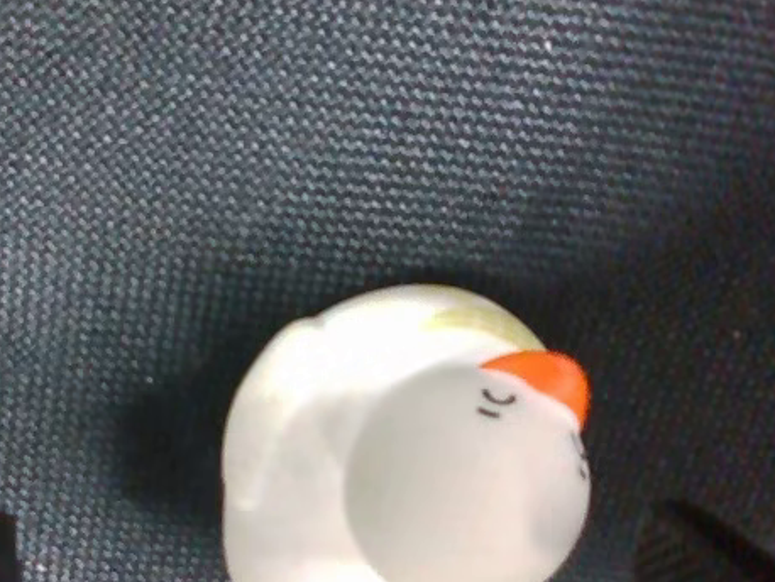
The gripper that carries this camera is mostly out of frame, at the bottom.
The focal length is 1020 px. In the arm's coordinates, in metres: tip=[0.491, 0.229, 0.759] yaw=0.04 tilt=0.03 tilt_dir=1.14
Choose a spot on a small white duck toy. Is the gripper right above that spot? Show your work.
Small white duck toy: at (401, 483)
Going straight down, the gripper lands at: (320, 573)
Gap right in the image ≈ 0.009 m
Gap up in the image ≈ 0.016 m
Image right, in the arm's axes = (cos(yaw), sin(yaw)) = (cos(0.04), sin(0.04)) = (0.999, 0.040)
Image up, in the arm's axes = (-sin(yaw), cos(yaw)) = (-0.040, 0.999)
Move = gap right × image right + gap up × image up = 0.009 × (0.999, 0.040) + 0.016 × (-0.040, 0.999) = (0.008, 0.016) m
Target = tip + move = (0.491, 0.229) + (0.008, 0.016) = (0.499, 0.245) m
Length of the move = √(0.008² + 0.016²) = 0.018 m
Lined up (within 0.02 m)? 0.018 < 0.02, so yes
